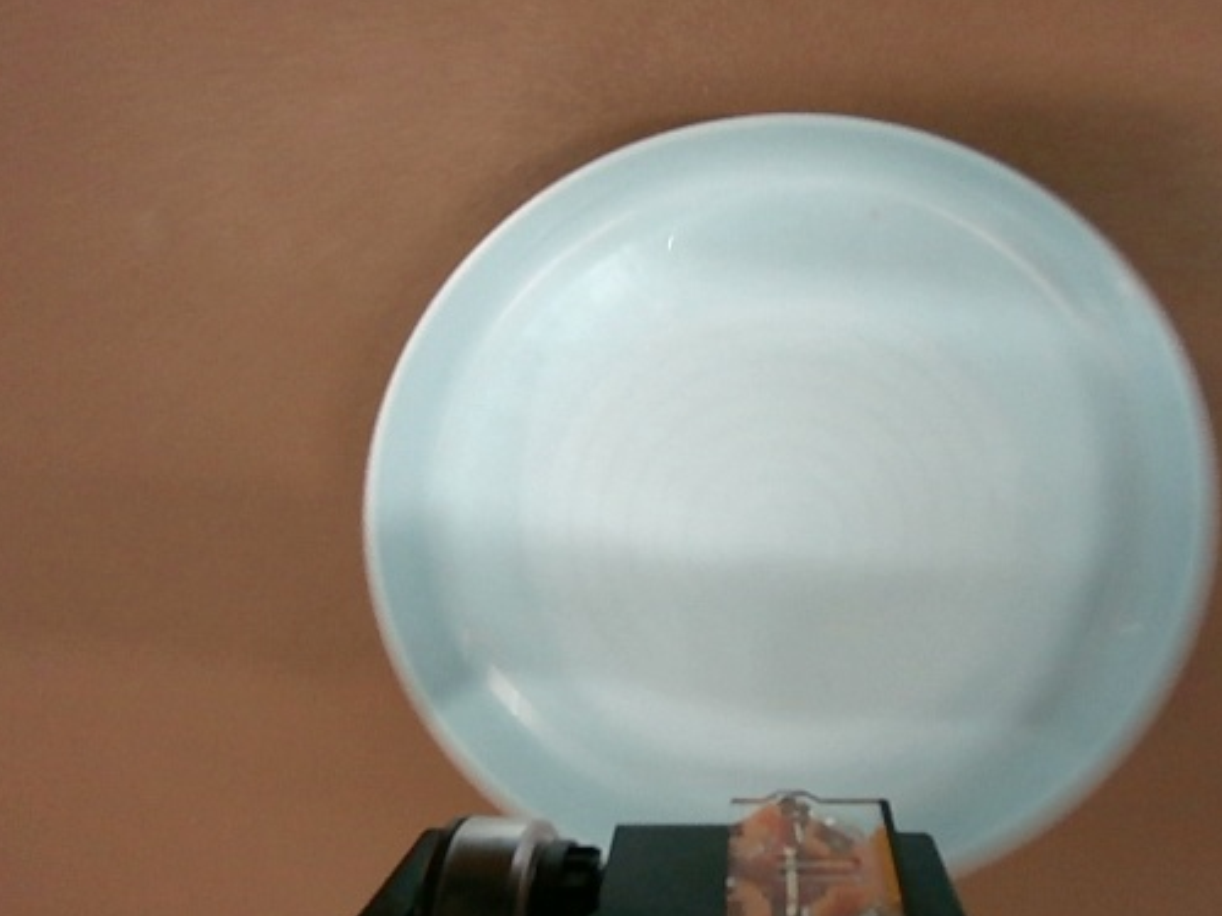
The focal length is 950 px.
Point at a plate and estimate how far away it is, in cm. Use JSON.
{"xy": [789, 461], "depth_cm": 21.8}
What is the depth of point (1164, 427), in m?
0.205
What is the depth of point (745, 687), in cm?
23.8
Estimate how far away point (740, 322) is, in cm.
20.6
